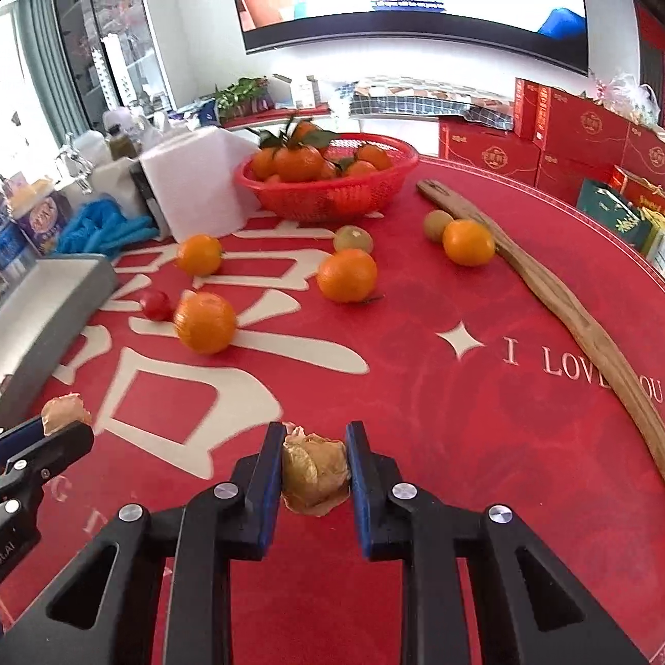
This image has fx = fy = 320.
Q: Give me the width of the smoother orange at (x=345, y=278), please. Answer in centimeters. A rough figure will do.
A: 4cm
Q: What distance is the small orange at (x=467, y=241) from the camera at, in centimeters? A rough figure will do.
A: 19cm
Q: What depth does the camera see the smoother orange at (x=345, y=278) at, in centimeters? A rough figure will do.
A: 17cm
